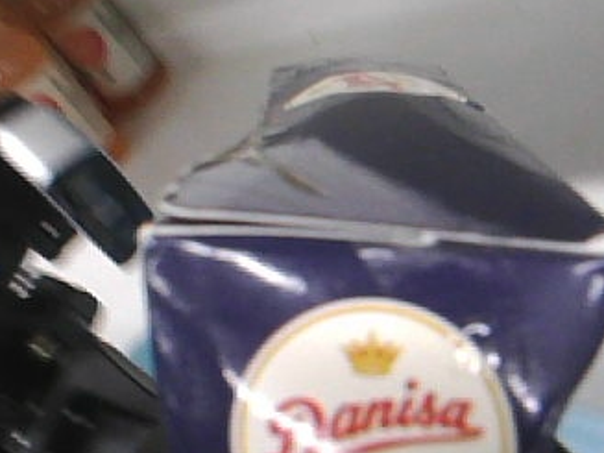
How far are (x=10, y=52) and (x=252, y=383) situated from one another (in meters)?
0.692

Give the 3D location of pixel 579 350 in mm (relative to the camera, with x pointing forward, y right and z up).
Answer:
(74, 23, -10)

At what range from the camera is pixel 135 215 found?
1.032ft

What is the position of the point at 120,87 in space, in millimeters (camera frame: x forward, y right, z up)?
(822, -161, 124)

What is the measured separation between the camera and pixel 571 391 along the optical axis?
2.93 inches

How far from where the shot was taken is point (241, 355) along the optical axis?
0.074 meters

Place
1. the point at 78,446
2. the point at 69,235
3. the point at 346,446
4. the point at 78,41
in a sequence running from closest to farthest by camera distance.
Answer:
the point at 346,446 < the point at 78,446 < the point at 69,235 < the point at 78,41

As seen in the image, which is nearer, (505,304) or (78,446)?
(505,304)

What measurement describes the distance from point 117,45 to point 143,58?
1.51 inches

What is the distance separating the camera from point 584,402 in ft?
1.338

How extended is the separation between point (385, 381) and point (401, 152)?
0.030 meters

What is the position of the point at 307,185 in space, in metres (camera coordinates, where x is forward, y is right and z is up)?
(0.087, 0.001, 0.004)

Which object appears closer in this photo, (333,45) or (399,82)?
(399,82)

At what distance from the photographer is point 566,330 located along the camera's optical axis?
0.074 meters

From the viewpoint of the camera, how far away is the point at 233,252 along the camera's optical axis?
75mm

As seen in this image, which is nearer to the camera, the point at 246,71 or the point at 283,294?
the point at 283,294

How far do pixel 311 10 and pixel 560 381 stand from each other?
0.724m

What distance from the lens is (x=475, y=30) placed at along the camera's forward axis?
68.6 cm

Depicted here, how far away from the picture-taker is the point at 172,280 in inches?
2.98

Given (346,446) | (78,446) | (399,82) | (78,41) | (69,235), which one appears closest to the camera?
(346,446)

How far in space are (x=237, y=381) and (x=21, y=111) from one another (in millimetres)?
231

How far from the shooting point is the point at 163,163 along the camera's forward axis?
0.789m

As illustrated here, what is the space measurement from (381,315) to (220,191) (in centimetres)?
2.1
